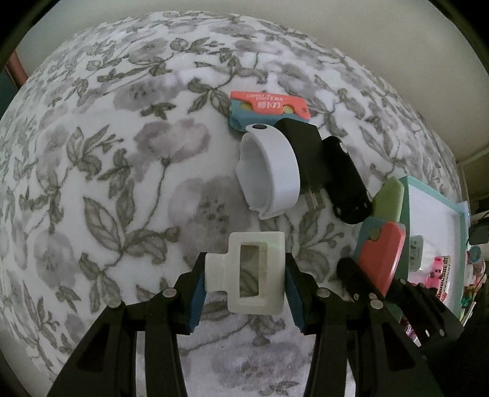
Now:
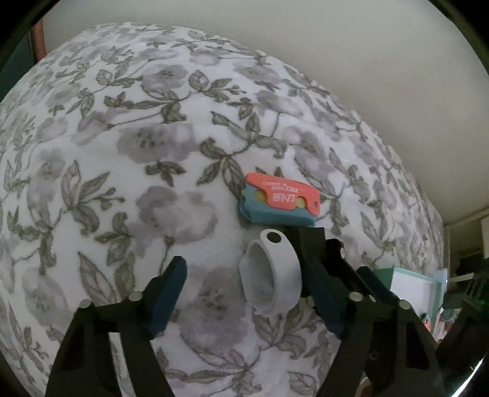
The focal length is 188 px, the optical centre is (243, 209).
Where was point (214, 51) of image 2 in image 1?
[189, 22]
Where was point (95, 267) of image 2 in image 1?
[98, 204]
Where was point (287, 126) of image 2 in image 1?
[267, 61]
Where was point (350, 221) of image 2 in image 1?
[349, 133]
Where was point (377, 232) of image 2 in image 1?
[382, 147]
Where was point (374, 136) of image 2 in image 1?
[362, 68]
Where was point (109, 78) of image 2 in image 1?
[98, 64]
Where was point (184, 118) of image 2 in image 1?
[170, 71]
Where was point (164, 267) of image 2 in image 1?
[163, 185]
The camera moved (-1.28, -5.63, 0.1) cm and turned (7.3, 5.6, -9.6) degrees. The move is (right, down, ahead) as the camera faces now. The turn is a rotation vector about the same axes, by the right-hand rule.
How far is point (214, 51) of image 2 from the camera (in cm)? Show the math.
In image 1: (189, 22)
Lens distortion: too large to triangulate
Estimated depth ≈ 22.7 cm
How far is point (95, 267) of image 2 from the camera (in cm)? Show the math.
In image 1: (98, 204)
Lens distortion: too large to triangulate
Estimated depth ≈ 10.9 cm
